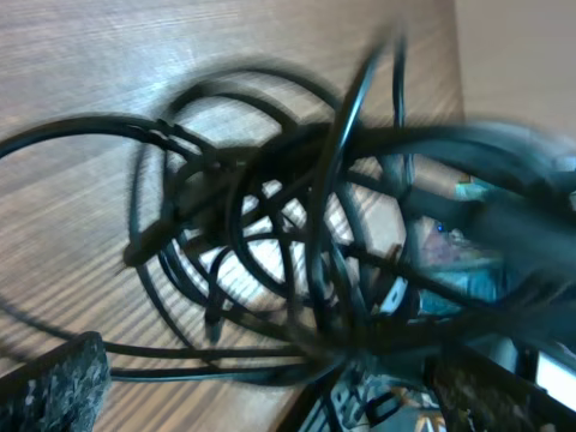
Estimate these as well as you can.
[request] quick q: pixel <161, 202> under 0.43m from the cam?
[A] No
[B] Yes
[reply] B
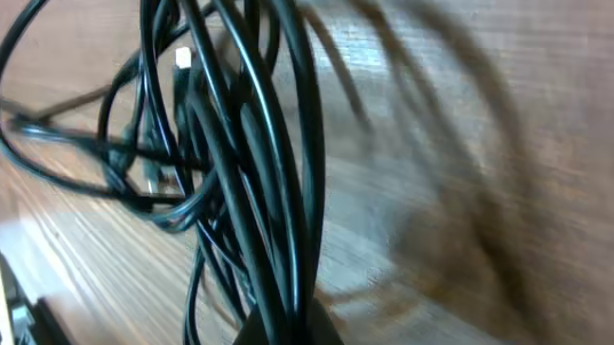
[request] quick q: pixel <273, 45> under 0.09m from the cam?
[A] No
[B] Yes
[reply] A
